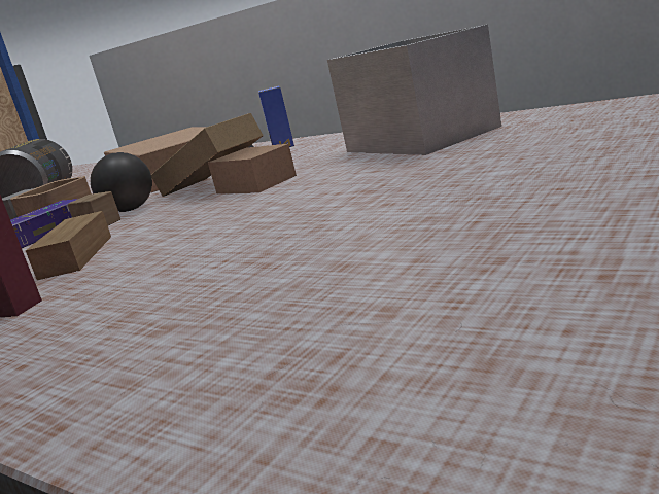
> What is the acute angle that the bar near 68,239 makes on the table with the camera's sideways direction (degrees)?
86 degrees.
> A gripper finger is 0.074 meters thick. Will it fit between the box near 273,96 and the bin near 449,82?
Yes.
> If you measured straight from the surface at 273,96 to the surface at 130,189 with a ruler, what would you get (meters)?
0.239 meters.
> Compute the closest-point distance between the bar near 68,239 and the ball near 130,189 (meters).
0.067 meters.
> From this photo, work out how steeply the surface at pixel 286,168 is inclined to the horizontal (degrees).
90 degrees.
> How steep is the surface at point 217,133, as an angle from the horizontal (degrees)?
69 degrees.
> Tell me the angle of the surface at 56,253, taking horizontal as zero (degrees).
90 degrees.
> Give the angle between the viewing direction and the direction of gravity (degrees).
72 degrees.
